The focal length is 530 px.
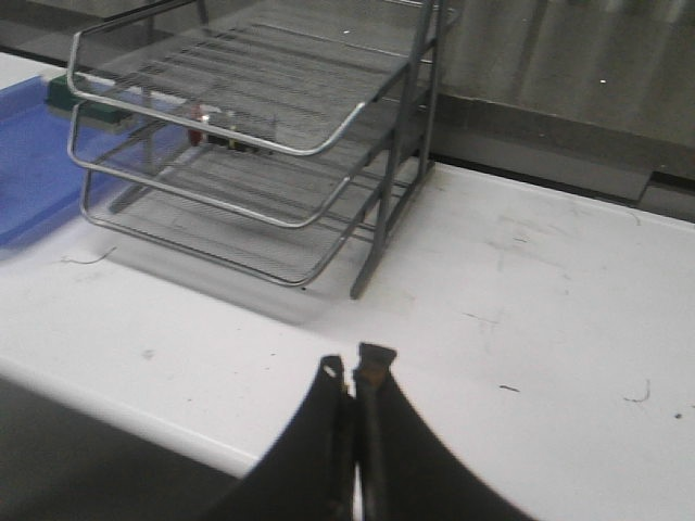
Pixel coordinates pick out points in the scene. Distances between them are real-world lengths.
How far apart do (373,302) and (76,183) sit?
0.332m

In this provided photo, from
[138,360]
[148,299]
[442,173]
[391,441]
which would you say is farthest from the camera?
[442,173]

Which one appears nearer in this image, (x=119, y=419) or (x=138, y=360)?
(x=119, y=419)

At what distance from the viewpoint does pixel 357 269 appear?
51.1 cm

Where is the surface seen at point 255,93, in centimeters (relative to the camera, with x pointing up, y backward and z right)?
(13.1, -44.9, -8.1)

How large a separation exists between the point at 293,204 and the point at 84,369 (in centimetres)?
25.2

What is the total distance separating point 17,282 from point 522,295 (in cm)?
45.4

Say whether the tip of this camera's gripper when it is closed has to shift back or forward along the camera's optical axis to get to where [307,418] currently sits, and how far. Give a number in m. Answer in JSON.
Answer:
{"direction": "back", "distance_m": 0.031}

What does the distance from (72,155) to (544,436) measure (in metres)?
0.448

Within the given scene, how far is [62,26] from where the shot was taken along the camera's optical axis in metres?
0.820

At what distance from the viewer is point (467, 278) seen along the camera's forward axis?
0.511 meters

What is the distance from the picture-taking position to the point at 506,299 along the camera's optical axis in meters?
0.492

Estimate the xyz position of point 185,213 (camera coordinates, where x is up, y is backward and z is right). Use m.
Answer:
(0.036, -0.540, -0.169)

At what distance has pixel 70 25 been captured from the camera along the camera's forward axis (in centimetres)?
81.4

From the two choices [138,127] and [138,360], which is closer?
[138,360]

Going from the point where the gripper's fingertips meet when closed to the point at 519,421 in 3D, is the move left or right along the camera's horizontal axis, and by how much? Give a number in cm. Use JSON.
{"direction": "right", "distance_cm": 12.2}

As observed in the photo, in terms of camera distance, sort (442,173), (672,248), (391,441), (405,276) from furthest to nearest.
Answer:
(442,173) → (672,248) → (405,276) → (391,441)

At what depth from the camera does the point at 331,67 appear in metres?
0.503

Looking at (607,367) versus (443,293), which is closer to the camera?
(607,367)

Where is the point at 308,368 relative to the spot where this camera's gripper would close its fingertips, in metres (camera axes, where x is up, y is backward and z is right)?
(-0.061, -0.298, -0.034)

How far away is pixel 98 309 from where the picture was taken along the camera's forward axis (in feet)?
1.478

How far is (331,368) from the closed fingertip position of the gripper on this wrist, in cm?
1.1

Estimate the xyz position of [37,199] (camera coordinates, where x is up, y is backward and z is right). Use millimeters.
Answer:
(53, -568, -332)

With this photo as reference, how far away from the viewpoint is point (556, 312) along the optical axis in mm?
481

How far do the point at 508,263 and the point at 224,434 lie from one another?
0.316m

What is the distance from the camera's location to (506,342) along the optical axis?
449mm

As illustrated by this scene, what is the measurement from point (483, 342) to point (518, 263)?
0.121 meters
